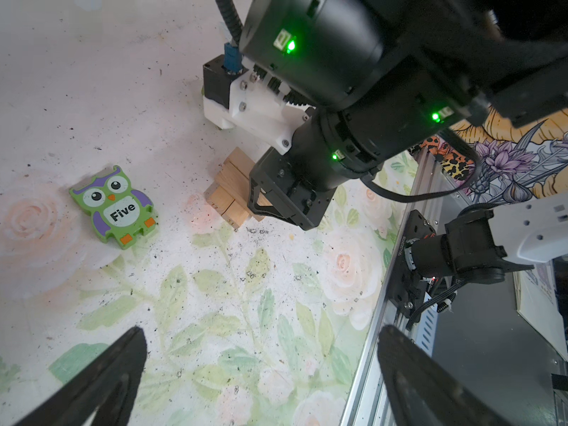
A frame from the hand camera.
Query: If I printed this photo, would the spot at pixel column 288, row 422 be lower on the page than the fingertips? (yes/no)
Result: Yes
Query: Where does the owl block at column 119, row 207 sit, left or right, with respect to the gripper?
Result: Left
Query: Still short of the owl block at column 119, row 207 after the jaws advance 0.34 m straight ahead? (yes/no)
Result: No
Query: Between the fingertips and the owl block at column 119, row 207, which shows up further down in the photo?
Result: The fingertips
